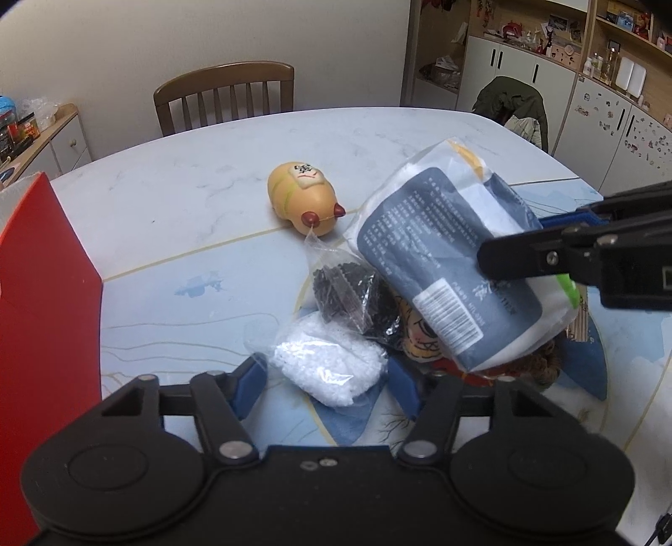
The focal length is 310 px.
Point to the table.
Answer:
[177,193]

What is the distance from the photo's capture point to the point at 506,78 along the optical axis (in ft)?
3.74

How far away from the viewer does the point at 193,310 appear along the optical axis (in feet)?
0.64

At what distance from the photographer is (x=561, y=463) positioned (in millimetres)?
46

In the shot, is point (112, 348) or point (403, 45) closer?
point (112, 348)

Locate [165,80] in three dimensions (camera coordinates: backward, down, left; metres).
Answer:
(-0.762, -0.681, 0.544)

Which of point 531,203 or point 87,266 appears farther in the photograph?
point 531,203

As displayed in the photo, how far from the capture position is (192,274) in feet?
0.71

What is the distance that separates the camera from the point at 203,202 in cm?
27.7

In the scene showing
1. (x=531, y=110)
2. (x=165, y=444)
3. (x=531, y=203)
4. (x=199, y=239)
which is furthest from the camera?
(x=531, y=110)

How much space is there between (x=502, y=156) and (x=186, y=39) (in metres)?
0.98

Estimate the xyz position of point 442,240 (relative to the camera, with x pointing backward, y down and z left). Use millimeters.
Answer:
(-135, -21, -51)

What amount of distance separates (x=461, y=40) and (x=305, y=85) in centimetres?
186.1

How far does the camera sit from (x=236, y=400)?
106 millimetres

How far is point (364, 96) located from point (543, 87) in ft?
4.53

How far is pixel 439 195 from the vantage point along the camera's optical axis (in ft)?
0.44

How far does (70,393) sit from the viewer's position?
11.3cm

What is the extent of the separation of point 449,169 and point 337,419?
136mm
